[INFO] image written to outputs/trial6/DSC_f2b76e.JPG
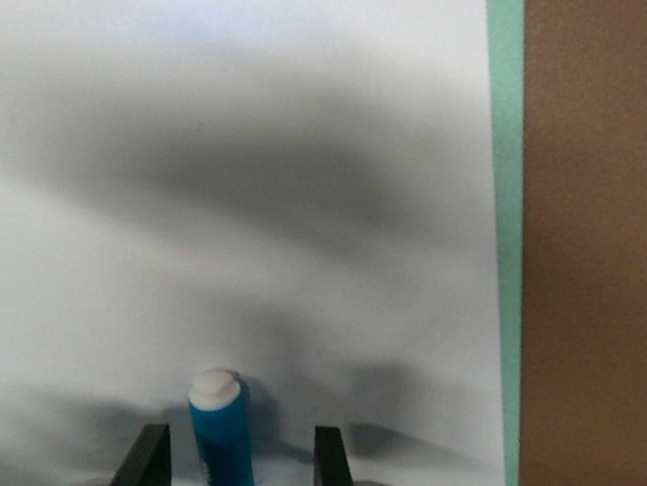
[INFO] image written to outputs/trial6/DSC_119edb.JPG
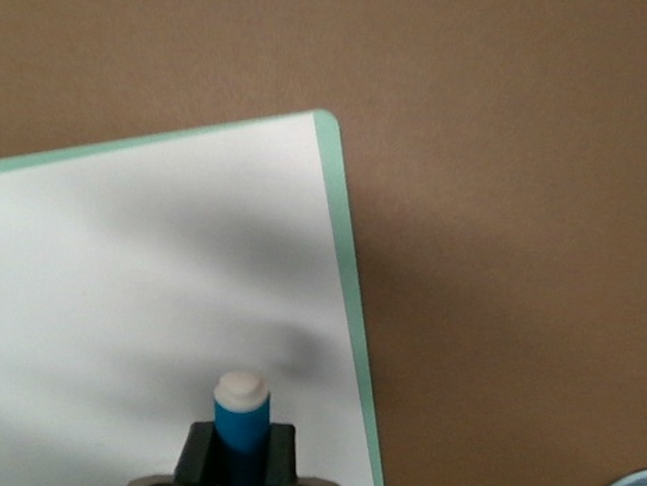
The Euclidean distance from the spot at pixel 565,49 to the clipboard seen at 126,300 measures 23.8 centimeters.
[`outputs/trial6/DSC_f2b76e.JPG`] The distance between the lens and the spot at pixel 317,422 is 16.6 centimeters.
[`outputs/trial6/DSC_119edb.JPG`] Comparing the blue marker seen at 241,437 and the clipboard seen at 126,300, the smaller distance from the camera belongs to the blue marker.
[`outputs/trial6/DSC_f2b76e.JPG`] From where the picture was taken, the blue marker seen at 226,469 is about 15.3 centimeters away.
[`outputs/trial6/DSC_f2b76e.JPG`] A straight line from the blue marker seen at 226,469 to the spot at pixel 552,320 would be 10.5 centimeters long.
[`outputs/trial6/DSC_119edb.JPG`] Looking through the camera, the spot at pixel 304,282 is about 26.2 centimeters away.
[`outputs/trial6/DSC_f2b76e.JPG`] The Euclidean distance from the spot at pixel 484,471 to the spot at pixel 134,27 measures 16.6 centimeters.
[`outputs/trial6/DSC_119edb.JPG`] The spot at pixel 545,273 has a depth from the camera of 27.1 centimeters.
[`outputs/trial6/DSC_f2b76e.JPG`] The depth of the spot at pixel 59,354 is 15.7 centimeters.
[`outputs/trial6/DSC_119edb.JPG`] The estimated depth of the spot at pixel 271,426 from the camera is 14.8 centimeters.
